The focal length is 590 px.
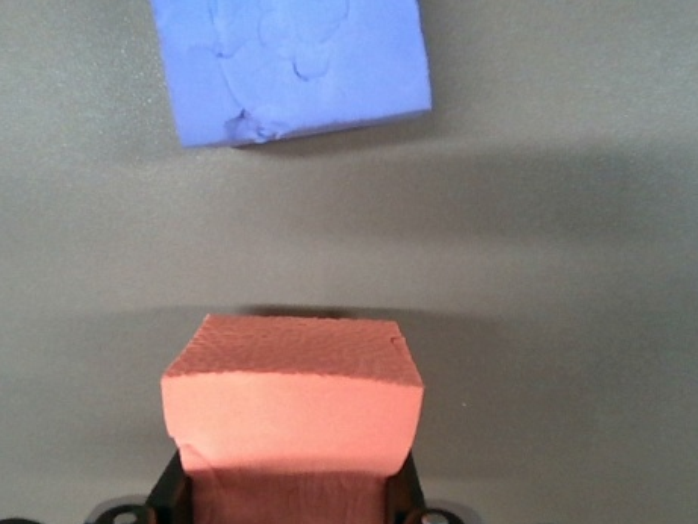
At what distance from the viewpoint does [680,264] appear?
20.4 centimetres

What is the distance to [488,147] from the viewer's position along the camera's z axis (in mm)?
197

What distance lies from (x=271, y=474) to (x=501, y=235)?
114mm

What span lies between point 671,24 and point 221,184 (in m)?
0.15

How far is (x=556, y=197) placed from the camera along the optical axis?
200mm

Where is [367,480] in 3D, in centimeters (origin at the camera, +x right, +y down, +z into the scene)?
(0.4, 5.0, 13.4)

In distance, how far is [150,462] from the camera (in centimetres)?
21.9

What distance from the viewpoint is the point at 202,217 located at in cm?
20.1

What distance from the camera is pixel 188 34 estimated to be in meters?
0.13

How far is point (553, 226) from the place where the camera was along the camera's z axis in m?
0.20

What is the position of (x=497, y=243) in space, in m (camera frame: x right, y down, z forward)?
(0.051, -0.006, 0.203)

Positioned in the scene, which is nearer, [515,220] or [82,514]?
[515,220]

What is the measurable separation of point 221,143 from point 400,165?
73 millimetres

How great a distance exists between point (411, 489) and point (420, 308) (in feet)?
0.27

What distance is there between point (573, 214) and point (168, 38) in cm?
14.0

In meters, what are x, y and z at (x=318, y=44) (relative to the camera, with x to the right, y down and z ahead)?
(-0.007, -0.050, 0.136)

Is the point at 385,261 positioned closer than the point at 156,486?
No

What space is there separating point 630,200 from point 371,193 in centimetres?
8.7

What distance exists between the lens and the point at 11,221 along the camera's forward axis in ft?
0.66

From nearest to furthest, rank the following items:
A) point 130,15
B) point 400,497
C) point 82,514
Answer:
point 400,497 < point 130,15 < point 82,514

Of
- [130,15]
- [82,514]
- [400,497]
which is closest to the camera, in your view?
[400,497]

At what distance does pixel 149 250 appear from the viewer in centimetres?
20.3

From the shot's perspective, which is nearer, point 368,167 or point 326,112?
point 326,112
